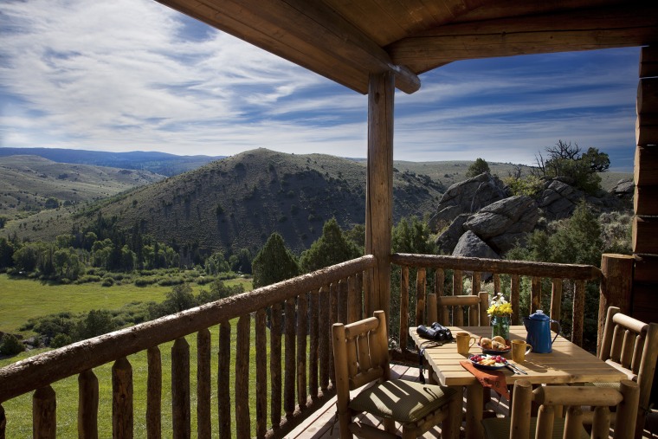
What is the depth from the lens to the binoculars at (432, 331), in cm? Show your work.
Opposite edges: (416, 331), (451, 332)
Actual span parallel to the image plane ≈ 20.4 cm
Apparent span = √((451 − 416)² + (332 − 331)²) = 35 px
Focal length ≈ 450 px
Depth = focal length × actual span ÷ apparent span = 450 × 20.4 ÷ 35 = 262.3 cm
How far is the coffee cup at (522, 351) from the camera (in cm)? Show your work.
Opposite edges: (520, 339), (520, 362)
Actual span parallel to the image plane ≈ 11.3 cm
Apparent span = 362 − 339 = 23 px
Depth = focal length × actual span ÷ apparent span = 450 × 11.3 ÷ 23 = 221.1 cm
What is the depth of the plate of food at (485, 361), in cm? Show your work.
Opposite edges: (468, 359), (507, 362)
Actual span parallel to the image plane ≈ 18.8 cm
Apparent span = √((507 − 468)² + (362 − 359)²) = 39 px
Depth = focal length × actual span ÷ apparent span = 450 × 18.8 ÷ 39 = 216.9 cm
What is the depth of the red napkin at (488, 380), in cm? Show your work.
Opposite edges: (460, 363), (508, 388)
Actual span parallel to the image plane ≈ 24.6 cm
Apparent span = √((508 − 460)² + (388 − 363)²) = 54 px
Depth = focal length × actual span ÷ apparent span = 450 × 24.6 ÷ 54 = 205.0 cm
